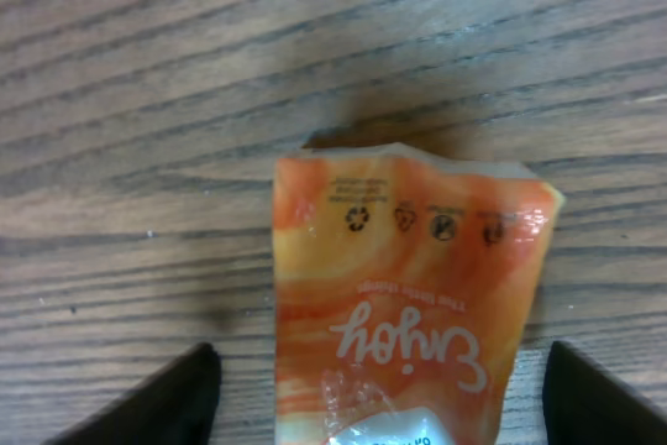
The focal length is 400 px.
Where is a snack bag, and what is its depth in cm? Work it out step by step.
Location: (413, 230)
Edge pixels: (277, 294), (532, 294)
Span in pixels = 532 - 277 = 255 px
Real span ≈ 4.7 cm
Depth = focal length * real span / span in pixels = 400 * 4.7 / 255 = 7.4 cm
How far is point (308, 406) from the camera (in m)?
0.078
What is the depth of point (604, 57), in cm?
8.5
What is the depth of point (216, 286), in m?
0.104
